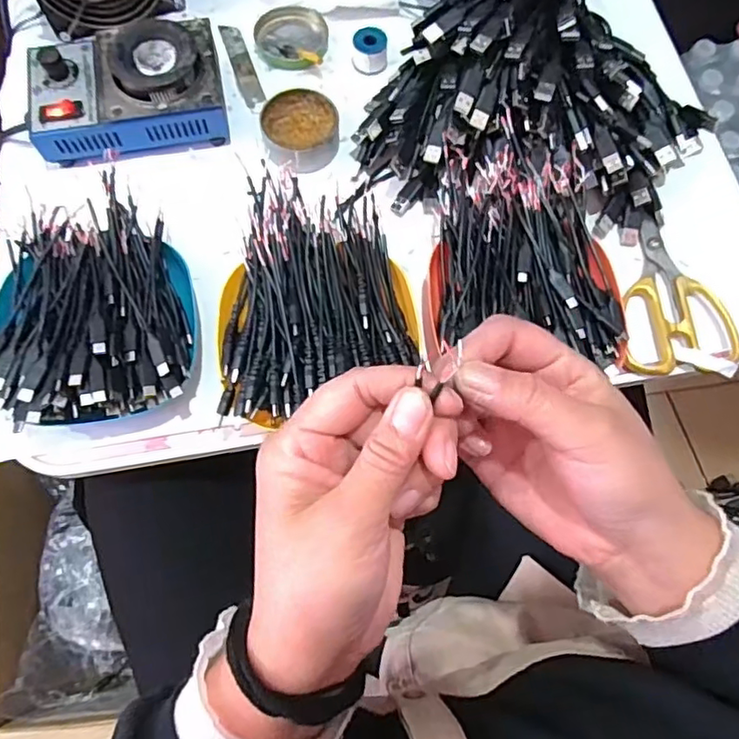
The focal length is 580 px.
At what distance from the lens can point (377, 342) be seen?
39.4 centimetres

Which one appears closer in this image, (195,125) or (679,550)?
(679,550)

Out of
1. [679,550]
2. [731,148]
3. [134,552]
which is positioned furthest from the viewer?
[731,148]

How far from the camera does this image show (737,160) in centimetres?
84.0

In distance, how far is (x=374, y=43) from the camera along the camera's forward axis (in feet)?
1.659

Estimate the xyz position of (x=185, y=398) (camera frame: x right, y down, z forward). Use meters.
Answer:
(-0.133, 0.021, 0.422)

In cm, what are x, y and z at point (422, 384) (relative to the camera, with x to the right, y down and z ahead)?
(2.1, 0.6, 22.8)

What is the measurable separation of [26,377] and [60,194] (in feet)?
0.448

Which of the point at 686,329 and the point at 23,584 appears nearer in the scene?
the point at 686,329

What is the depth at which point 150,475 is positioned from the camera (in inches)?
18.20

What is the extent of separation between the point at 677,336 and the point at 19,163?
54.5 cm

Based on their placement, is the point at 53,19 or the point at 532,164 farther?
the point at 53,19

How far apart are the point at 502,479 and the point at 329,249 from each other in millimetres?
209

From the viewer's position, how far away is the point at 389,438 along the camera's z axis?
0.743ft

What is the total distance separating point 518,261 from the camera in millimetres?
401

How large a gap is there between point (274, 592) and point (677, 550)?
16.6 cm

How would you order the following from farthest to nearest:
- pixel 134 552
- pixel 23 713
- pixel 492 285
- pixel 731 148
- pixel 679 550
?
pixel 731 148
pixel 23 713
pixel 134 552
pixel 492 285
pixel 679 550

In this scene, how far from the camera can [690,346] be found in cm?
43.2

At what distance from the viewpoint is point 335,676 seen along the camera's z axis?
231 millimetres

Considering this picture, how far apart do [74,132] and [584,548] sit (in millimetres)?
465

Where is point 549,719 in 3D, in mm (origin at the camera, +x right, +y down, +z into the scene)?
(83, 161, 270)

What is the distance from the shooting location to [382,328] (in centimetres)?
40.0

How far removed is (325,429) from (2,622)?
61.9 centimetres
